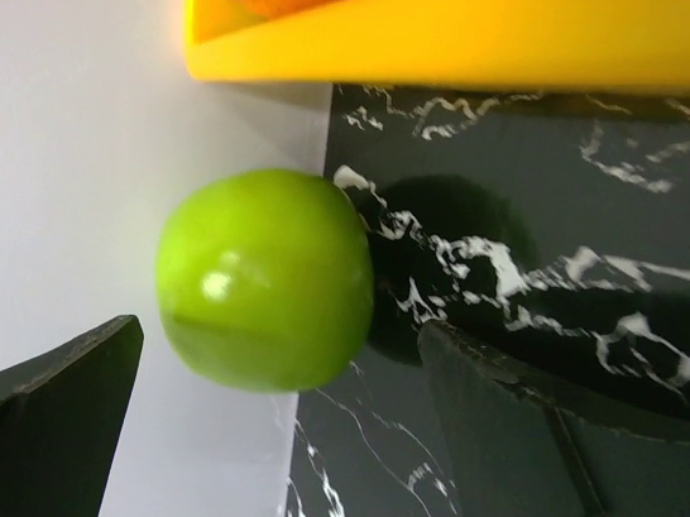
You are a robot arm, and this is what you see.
How wide is the apple from the gripper's point of view? Reply in plain English.
To fit around the apple, the fingers should spread 7 cm.
Find the depth of the apple. Reply in plain English.
The apple is at a depth of 14 cm.
